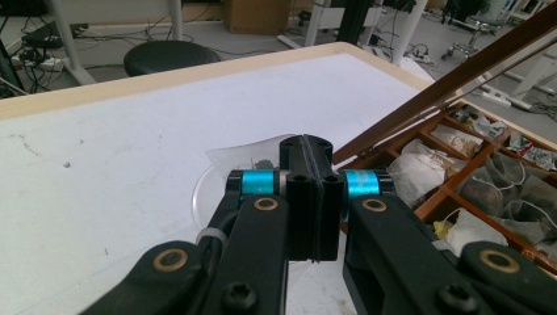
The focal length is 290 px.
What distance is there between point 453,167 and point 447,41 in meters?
3.792

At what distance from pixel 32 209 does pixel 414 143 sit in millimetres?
336

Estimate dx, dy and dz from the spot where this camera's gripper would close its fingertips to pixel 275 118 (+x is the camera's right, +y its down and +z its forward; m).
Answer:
(-0.014, -0.056, 0.246)

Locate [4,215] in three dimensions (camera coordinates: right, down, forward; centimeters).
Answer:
(-20.0, 4.3, 20.7)

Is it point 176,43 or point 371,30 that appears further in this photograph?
point 371,30

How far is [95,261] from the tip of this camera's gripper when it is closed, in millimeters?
169

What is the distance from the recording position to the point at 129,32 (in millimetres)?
2083

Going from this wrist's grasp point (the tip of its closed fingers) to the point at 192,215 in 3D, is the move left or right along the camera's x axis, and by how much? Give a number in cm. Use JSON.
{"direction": "left", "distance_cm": 8.0}

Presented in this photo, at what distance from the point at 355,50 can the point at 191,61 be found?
552 millimetres

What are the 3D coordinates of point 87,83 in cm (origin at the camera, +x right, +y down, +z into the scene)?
(-95.1, -37.0, 140.7)

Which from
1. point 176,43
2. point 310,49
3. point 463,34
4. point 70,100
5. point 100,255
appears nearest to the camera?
point 100,255

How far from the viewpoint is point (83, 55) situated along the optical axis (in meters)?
1.714

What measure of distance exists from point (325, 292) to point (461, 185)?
0.150m

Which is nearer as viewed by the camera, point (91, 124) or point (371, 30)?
point (91, 124)

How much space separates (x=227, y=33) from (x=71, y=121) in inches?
92.34

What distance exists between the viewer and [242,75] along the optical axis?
0.433m

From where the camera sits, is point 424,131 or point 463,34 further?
point 463,34

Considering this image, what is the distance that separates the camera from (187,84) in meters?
0.387

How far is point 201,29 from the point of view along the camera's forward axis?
93.04 inches

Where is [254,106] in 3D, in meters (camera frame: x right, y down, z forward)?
(-0.032, -0.066, 0.372)

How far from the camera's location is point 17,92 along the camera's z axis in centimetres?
118.3

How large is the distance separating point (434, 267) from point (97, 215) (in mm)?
238

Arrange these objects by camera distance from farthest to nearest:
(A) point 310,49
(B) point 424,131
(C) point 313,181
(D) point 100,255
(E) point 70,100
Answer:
1. (A) point 310,49
2. (E) point 70,100
3. (B) point 424,131
4. (D) point 100,255
5. (C) point 313,181

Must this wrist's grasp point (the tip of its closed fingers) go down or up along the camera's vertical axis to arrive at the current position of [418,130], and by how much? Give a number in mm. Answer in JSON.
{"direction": "up", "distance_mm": 36}

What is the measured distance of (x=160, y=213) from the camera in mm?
230

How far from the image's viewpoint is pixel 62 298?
0.173 m

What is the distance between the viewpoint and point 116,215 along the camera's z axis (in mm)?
222
